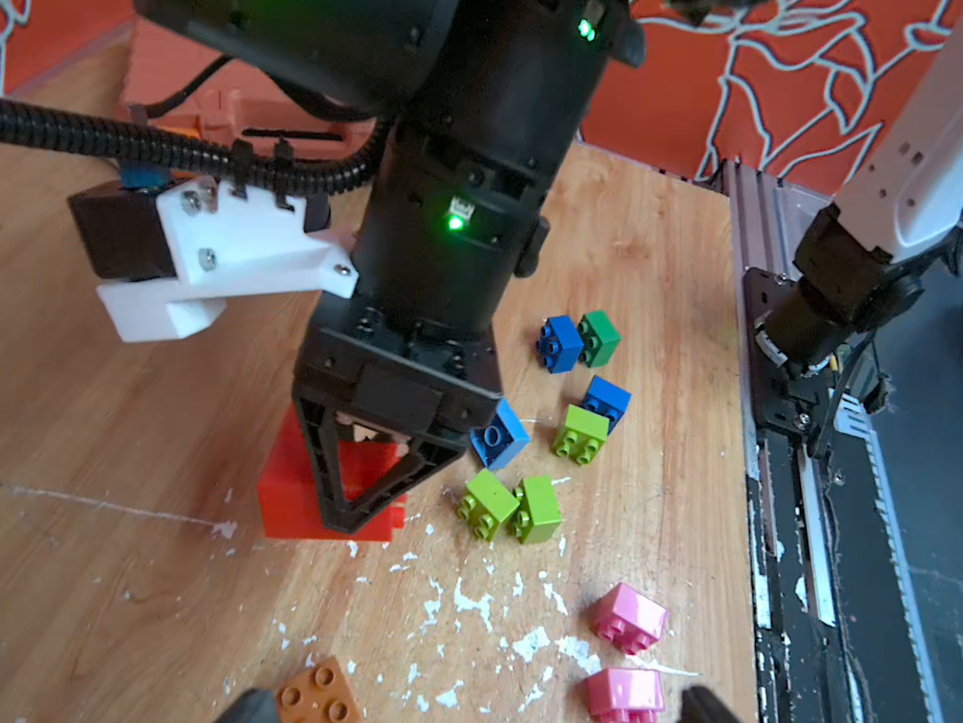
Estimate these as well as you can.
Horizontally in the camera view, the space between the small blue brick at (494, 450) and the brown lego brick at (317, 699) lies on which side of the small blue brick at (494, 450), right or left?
Left
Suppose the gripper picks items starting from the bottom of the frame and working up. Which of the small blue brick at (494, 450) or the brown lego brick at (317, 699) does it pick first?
The brown lego brick
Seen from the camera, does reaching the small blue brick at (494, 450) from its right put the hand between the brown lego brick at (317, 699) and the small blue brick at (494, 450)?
No
